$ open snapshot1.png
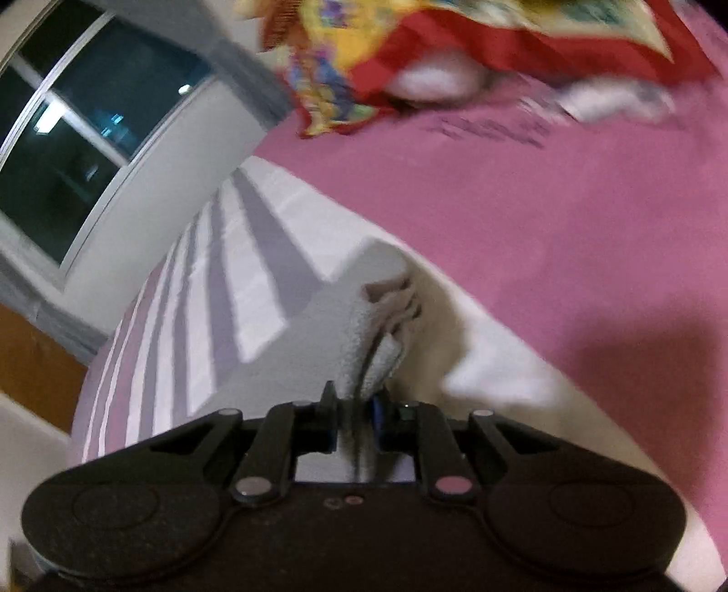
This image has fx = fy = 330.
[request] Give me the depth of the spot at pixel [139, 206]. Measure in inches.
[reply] 62.0 inches.
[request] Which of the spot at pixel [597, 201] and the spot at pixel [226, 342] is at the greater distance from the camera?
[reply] The spot at pixel [226, 342].
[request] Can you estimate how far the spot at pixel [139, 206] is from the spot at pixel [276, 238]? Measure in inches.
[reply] 67.0 inches.
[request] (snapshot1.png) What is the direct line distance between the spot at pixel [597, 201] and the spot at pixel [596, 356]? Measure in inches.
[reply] 4.2 inches.
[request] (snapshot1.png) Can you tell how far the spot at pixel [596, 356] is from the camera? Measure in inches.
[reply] 4.8 inches.
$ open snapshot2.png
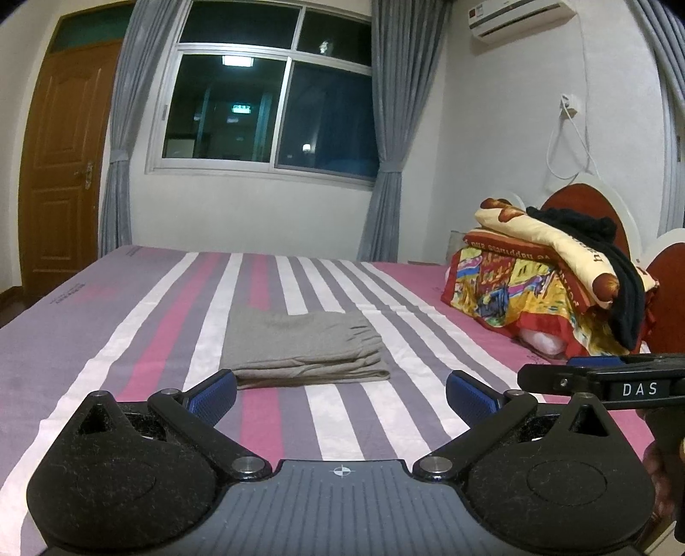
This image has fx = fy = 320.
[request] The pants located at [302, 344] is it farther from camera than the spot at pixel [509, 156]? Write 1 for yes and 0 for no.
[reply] 0
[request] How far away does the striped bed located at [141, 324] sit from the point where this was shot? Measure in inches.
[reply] 25.4 inches.
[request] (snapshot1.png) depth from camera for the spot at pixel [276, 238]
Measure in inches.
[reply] 16.6 inches.
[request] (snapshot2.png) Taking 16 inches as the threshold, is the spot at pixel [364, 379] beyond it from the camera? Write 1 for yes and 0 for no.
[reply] 1
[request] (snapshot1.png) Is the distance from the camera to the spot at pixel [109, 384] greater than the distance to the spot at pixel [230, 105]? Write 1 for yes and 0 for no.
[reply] 0
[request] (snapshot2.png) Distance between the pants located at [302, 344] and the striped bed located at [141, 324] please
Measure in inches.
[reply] 15.8 inches.
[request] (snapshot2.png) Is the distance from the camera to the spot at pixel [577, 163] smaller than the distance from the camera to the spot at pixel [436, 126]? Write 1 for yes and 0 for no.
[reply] 1
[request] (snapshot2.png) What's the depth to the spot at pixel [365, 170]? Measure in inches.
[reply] 86.7 inches.
